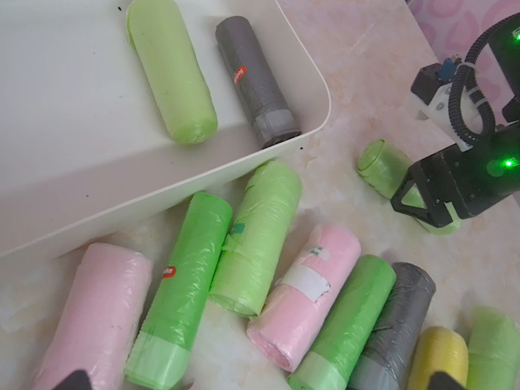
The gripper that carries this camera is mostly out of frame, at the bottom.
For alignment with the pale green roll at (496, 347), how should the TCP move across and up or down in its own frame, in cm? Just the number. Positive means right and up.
[+25.6, -21.3]

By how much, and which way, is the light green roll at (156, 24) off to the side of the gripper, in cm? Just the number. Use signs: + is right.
-10.0

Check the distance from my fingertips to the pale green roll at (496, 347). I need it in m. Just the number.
0.385

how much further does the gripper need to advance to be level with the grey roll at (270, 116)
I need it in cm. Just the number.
28.9

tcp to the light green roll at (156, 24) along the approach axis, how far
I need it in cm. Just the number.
30.5

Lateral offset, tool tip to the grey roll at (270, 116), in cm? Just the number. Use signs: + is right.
+1.3

